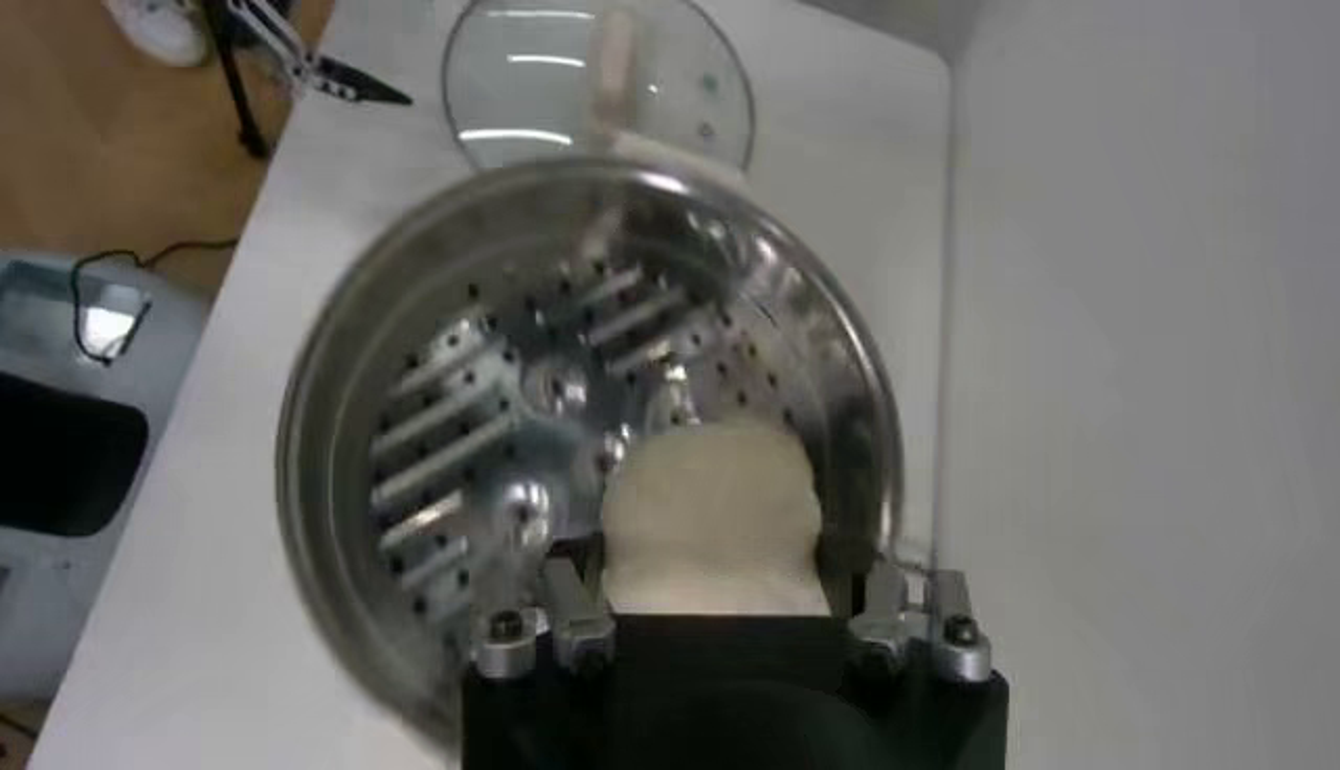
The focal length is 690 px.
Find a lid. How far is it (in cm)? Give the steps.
Pixel: (555, 63)
Edge pixels: (444, 82), (746, 85)
Size in pixels = sqrt((746 - 444)^2 + (85 - 82)^2) = 302 px
Physical size ≈ 27.5 cm
Distance = focal length * physical size / size in pixels = 690 * 27.5 / 302 = 62.8 cm
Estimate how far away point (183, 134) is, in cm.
127.4
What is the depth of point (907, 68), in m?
0.723
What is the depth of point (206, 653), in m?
0.442
